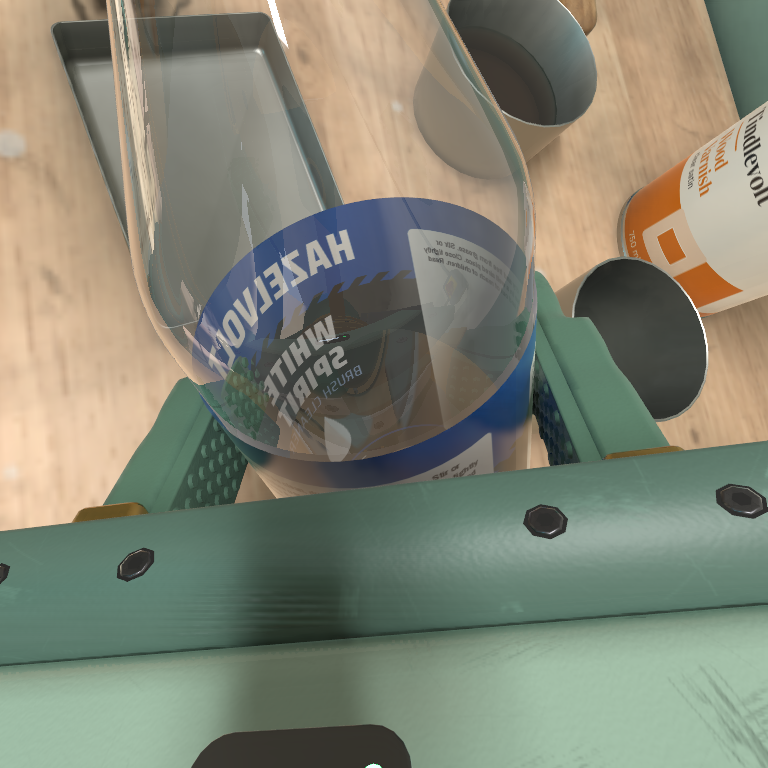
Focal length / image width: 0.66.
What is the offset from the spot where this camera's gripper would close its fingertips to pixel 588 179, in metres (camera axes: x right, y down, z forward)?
(0.148, -0.131, 0.222)

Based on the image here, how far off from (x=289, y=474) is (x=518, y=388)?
45 mm

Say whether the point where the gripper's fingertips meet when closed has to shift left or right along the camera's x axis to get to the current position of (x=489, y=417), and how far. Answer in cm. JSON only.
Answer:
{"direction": "right", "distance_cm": 1.8}

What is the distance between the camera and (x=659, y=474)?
0.199 ft

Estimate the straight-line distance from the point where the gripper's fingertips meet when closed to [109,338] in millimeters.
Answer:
165

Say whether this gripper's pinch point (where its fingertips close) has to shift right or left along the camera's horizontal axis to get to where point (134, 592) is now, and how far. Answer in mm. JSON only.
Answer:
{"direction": "left", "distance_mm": 30}

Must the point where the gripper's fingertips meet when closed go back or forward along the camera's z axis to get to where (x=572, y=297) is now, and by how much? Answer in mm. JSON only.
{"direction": "forward", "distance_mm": 83}

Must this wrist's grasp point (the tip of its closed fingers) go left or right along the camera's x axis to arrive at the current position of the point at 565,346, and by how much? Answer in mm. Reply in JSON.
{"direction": "right", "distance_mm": 37}

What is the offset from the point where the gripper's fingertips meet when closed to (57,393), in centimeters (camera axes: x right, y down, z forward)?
(-15.1, 2.2, 8.7)

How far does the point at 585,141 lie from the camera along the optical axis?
0.380 metres

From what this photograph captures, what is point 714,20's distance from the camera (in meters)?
0.459

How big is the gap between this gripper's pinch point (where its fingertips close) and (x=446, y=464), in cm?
6.9

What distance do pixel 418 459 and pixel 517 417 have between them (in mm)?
26

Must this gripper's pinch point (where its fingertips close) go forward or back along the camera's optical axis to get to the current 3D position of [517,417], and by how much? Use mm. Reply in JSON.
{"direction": "back", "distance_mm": 49}

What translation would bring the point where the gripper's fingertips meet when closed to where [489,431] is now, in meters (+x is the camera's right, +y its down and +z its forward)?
(0.019, 0.026, -0.058)

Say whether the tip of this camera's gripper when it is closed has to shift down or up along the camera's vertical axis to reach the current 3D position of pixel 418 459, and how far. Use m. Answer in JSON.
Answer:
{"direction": "down", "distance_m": 0.030}

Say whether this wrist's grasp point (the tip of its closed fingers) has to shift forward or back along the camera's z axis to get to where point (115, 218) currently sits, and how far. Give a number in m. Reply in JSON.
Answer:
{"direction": "forward", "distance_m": 0.110}

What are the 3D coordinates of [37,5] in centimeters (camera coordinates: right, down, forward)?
(-18.1, -19.8, 27.0)

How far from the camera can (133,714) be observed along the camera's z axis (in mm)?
49
